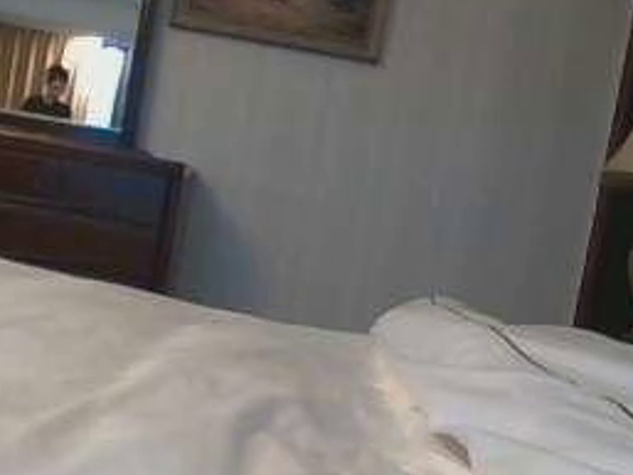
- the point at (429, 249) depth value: 375.2cm
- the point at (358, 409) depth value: 101.3cm
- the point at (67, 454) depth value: 66.3cm
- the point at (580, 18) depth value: 376.2cm
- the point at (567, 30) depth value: 376.0cm
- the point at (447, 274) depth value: 376.0cm
